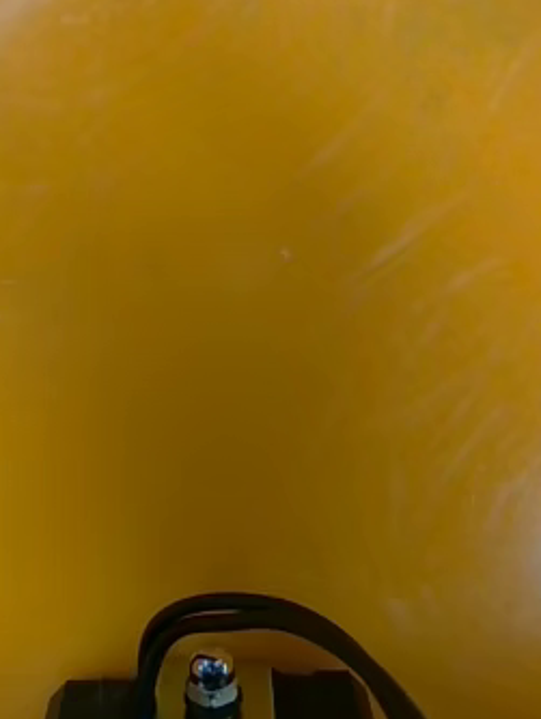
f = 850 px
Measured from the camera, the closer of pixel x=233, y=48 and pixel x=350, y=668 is pixel x=233, y=48.
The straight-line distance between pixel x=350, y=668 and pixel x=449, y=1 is 7.4 centimetres.
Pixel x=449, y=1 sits 7.9 centimetres from the camera.
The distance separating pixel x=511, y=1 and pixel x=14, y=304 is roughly 5.7 centimetres.
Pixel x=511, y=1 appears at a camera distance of 8.0 centimetres.
